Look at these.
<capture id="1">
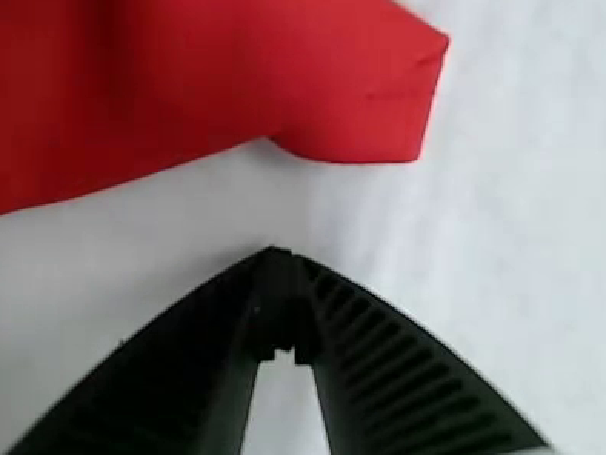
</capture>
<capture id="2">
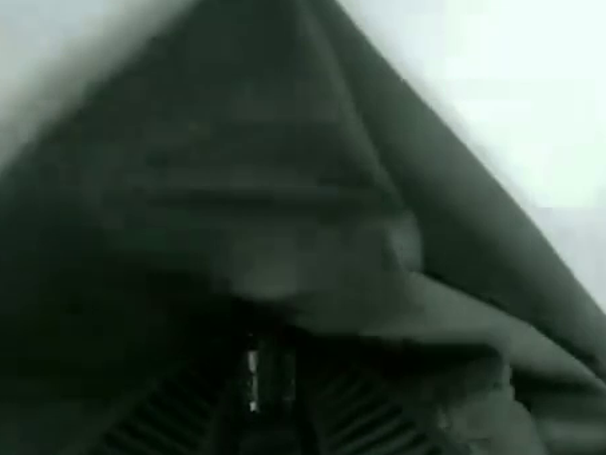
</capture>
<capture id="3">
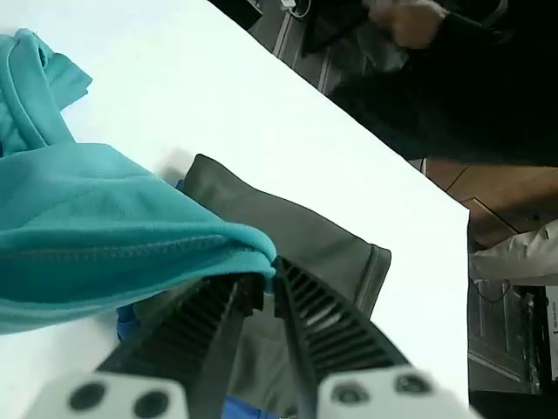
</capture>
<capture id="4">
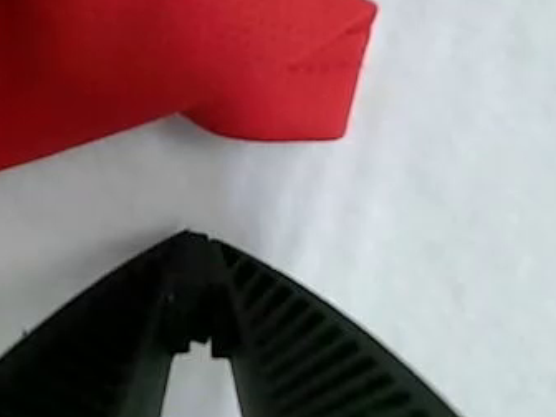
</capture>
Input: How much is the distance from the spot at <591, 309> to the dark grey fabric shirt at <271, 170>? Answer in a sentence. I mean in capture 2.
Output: The direct distance between the spot at <591, 309> and the dark grey fabric shirt at <271, 170> works out to 3.0 inches.
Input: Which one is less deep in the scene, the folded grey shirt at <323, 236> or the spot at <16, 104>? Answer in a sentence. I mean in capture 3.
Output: Comparing how far the folded grey shirt at <323, 236> and the spot at <16, 104> are from the camera, the nearer is the spot at <16, 104>.
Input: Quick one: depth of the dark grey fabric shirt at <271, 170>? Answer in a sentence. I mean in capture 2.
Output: The distance between the camera and the dark grey fabric shirt at <271, 170> comes out to 4.8 inches.
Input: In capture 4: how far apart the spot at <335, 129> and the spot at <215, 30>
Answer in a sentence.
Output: The spot at <335, 129> and the spot at <215, 30> are 1.1 inches apart.
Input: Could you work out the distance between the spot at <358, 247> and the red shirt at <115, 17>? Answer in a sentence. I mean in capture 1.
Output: A string stretched from the spot at <358, 247> to the red shirt at <115, 17> would measure 2.4 inches.
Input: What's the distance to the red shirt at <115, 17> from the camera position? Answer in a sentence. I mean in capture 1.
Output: From the lens, the red shirt at <115, 17> is about 4.5 inches away.
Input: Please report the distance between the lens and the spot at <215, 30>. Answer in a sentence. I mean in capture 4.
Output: The z-distance from the camera to the spot at <215, 30> is 4.3 inches.
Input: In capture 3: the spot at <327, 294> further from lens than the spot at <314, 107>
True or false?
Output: False.
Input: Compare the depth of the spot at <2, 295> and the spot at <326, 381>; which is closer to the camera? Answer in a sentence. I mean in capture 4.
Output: The spot at <2, 295> and the spot at <326, 381> differ in depth, and the closer of them is the spot at <326, 381>.
